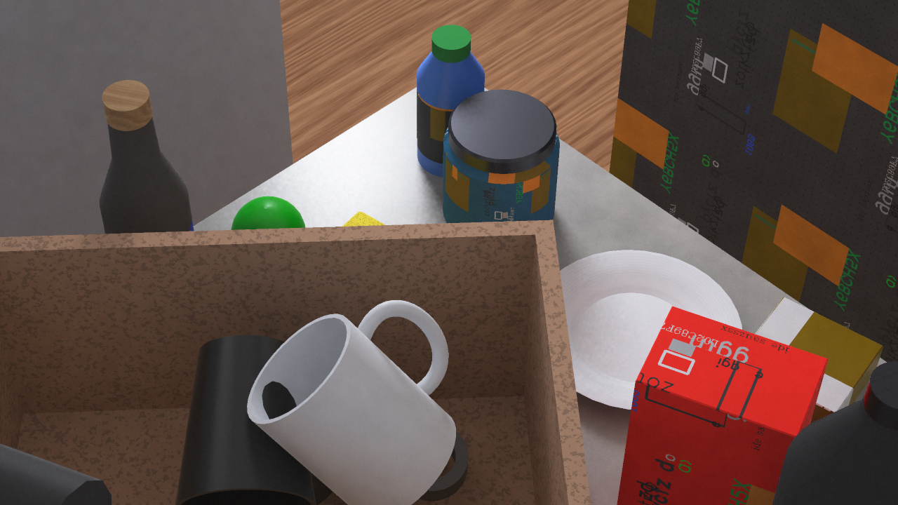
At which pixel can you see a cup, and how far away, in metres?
[233, 436], 0.974 metres

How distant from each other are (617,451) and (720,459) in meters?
0.18

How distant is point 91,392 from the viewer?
114.5cm

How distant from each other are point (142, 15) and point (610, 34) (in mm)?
1167

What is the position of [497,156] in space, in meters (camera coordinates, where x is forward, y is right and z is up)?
(1.206, 0.035, 0.070)

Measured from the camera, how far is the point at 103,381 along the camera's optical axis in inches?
44.74

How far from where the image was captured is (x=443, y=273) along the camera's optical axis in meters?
1.07

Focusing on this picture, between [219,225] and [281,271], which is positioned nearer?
[281,271]

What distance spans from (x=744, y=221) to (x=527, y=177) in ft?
1.62

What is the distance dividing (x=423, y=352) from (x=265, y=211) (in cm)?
17.9

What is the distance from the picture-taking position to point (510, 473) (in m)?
1.13

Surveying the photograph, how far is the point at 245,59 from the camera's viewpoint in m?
1.62

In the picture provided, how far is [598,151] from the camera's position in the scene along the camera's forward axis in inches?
92.35

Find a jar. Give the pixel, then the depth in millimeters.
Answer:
[500, 159], 1205 millimeters

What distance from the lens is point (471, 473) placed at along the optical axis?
1.13 meters

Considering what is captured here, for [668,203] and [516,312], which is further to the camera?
[668,203]

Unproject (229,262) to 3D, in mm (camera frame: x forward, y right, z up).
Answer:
(1055, -141, -7)

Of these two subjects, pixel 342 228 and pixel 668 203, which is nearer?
pixel 342 228

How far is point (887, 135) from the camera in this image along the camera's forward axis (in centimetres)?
144.2
